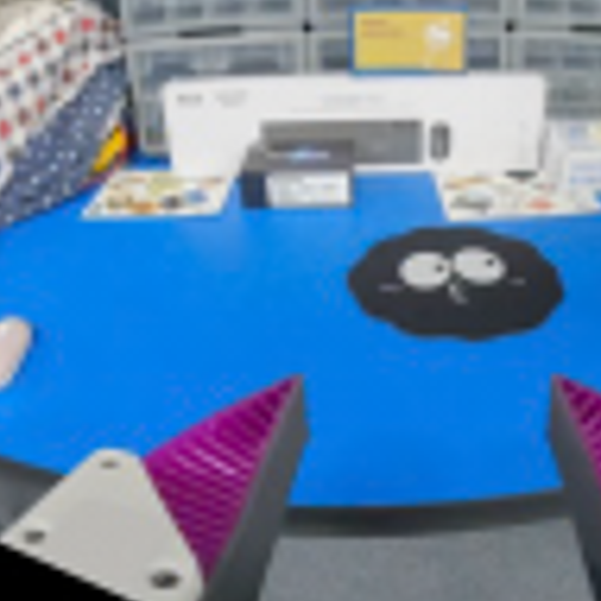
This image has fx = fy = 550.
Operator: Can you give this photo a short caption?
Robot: Black mat with a cartoon face
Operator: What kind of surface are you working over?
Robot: A bright blue tabletop
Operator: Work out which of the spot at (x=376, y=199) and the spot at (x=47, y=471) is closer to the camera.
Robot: The spot at (x=47, y=471)
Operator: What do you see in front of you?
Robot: I see a black, wavy-edged mat with a cartoon face between my gripper's fingers, with boxes, printed sheets and clear plastic drawers behind it.
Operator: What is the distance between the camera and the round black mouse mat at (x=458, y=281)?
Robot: 547 mm
